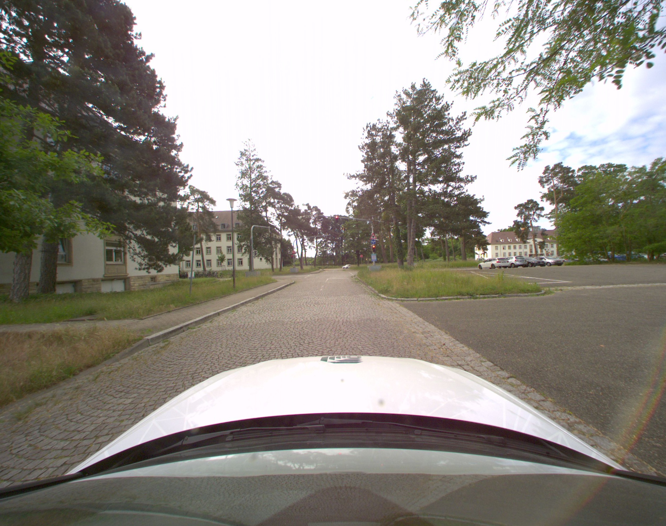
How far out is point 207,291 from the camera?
12532 millimetres

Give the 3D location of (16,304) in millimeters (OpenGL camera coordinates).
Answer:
(-12444, -1636, -9643)

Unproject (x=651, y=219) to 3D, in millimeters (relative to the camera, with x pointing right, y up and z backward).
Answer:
(26774, 3553, -21253)

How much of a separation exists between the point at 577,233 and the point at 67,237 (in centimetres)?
4044

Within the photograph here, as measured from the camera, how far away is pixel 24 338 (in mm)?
5332

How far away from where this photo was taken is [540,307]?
7.08 metres

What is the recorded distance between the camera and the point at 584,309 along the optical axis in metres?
6.55

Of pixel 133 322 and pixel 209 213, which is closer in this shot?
pixel 133 322

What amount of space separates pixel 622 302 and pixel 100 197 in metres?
18.6

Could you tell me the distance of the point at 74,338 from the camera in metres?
5.06

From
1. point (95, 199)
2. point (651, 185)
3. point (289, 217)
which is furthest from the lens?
point (289, 217)

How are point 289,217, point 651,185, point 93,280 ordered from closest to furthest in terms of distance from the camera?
1. point 93,280
2. point 651,185
3. point 289,217

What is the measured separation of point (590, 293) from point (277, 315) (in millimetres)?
11487

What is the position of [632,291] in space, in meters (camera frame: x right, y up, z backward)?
(11.21, -1.11, -9.49)

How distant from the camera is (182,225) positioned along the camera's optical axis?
15499mm

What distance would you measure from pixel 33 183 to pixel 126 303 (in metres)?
4.91

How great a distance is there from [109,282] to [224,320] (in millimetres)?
20947

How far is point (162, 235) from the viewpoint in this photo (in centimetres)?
1533

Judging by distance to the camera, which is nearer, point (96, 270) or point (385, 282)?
point (385, 282)

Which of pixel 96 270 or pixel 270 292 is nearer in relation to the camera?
pixel 270 292

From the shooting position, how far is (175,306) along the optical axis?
912 centimetres

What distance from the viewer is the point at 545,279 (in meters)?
14.8

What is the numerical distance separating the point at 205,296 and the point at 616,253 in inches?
1483
